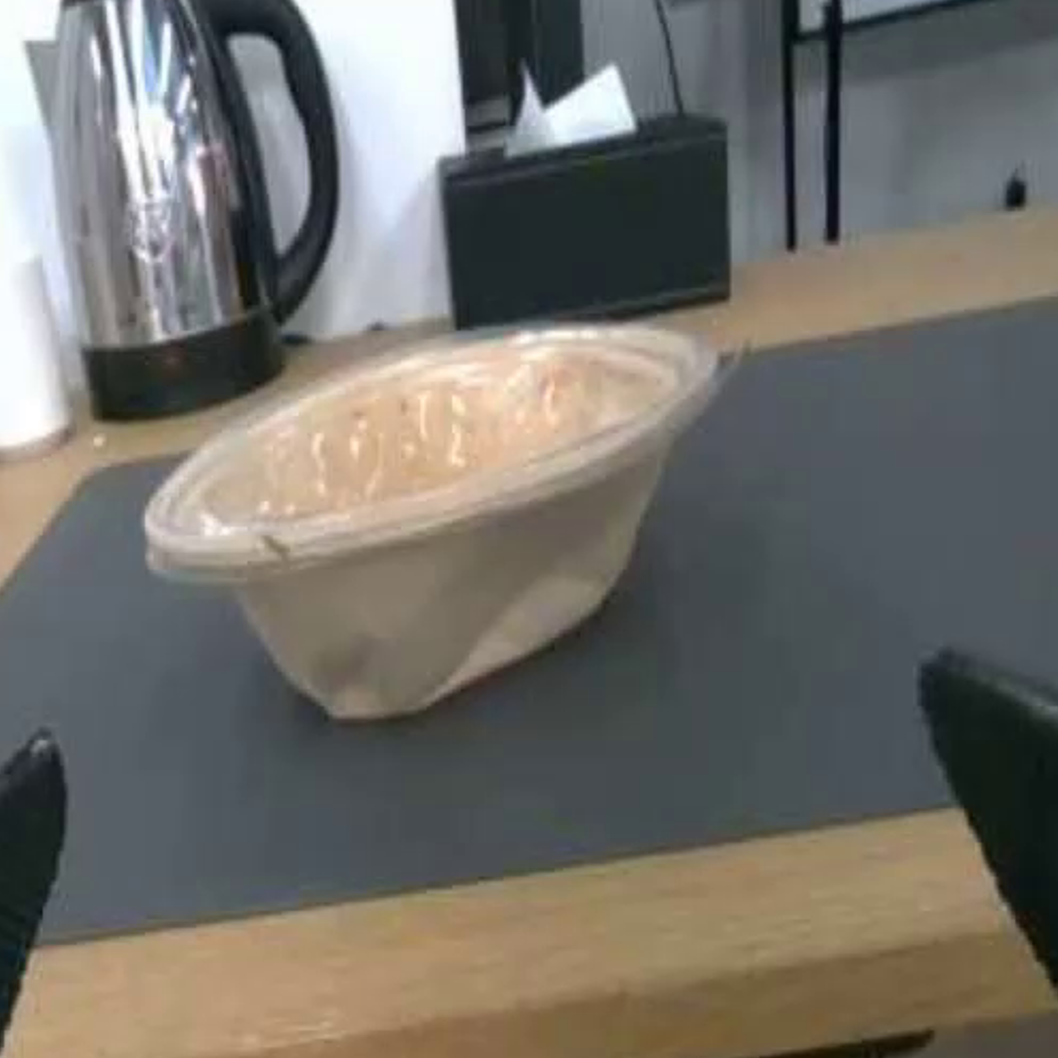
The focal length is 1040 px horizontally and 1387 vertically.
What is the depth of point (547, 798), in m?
0.305
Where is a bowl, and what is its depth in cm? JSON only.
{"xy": [412, 521], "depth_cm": 29.2}
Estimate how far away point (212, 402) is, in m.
0.766
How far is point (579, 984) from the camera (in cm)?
24.6
